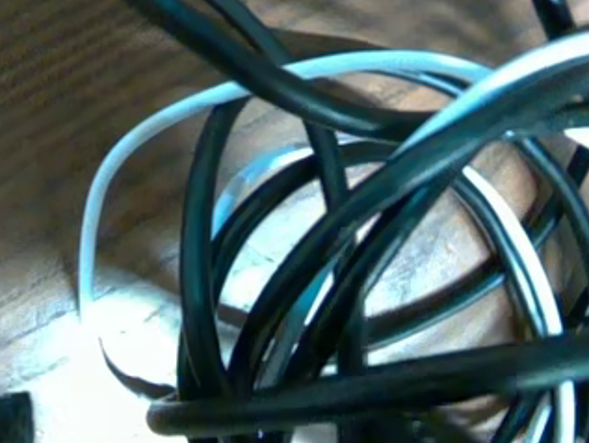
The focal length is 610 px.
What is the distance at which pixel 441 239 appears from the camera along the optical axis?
15.6 cm

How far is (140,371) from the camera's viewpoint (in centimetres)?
13.8

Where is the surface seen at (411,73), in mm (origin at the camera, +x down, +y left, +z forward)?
(-32, -25, 137)

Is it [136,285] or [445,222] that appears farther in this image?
[445,222]

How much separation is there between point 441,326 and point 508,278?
0.067 feet

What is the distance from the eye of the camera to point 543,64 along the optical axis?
0.087m

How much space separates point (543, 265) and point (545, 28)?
5.9 cm

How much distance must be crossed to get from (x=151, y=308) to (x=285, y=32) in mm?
68

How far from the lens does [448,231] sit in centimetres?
15.6

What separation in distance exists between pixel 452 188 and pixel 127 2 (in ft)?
0.283

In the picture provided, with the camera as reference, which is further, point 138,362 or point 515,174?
point 515,174

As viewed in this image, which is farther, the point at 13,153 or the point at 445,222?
the point at 445,222

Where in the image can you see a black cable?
(415, 177)

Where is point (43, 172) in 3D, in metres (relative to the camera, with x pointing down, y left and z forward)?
(-0.010, 0.053, 0.120)

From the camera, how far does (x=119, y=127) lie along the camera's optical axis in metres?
0.124

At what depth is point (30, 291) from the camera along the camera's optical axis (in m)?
0.125

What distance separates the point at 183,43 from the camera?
11.5 cm

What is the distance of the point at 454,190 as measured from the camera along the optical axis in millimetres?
151
